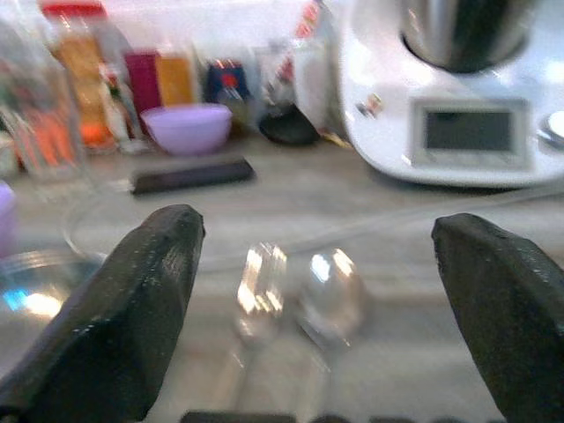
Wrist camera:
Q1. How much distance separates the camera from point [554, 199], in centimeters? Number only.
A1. 37.6

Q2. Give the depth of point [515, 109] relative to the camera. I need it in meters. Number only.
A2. 0.389

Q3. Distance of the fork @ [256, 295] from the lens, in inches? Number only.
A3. 9.8

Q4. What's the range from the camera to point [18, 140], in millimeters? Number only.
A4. 405

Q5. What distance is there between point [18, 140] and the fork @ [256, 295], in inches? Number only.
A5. 13.7

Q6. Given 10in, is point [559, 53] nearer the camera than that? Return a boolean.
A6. False

